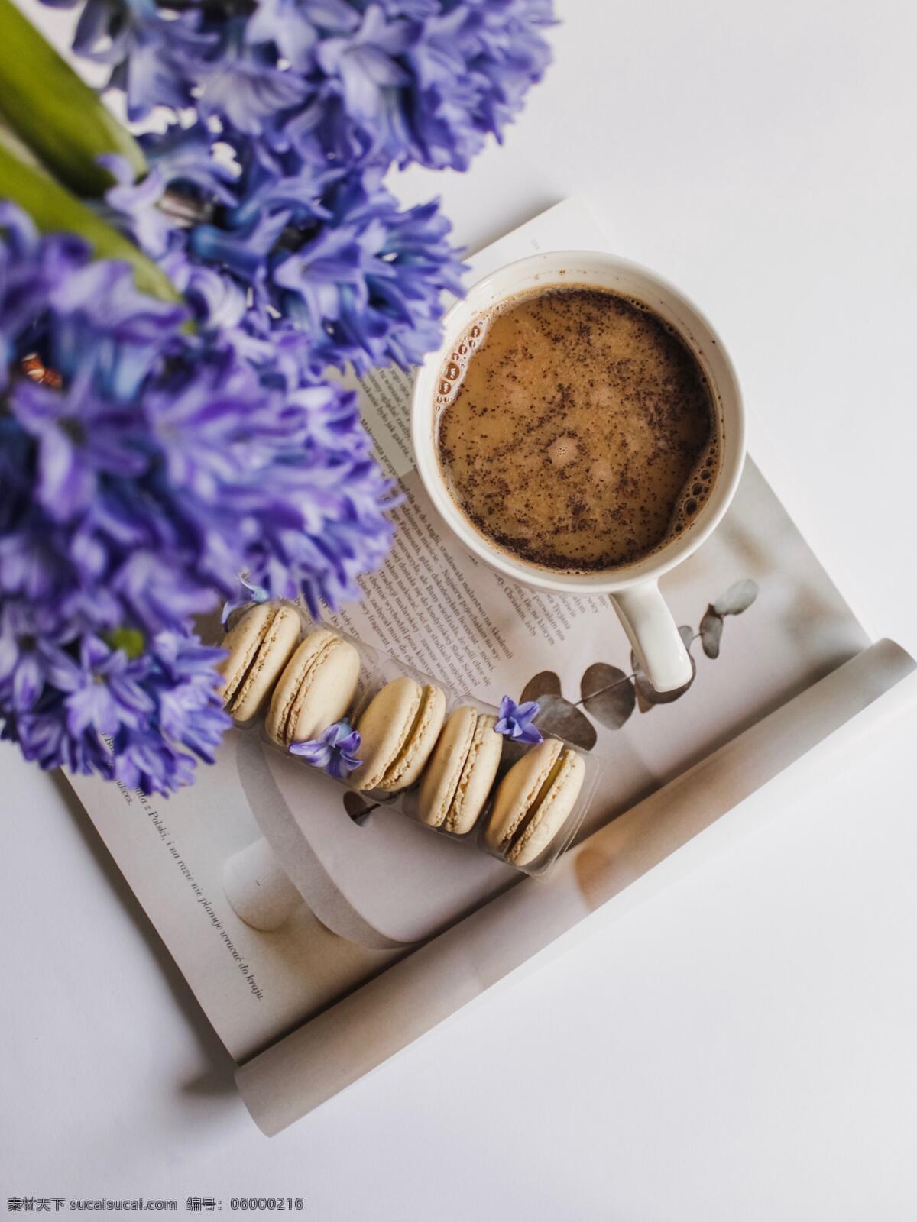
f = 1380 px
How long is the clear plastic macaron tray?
11.6cm
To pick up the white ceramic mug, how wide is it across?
8.8cm
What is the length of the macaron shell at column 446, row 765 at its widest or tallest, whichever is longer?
3.6cm
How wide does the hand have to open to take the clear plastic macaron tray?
4.6cm
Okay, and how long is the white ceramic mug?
12.4cm
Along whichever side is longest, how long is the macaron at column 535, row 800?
3.6cm
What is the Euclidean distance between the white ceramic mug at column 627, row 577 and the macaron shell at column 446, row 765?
7.6cm
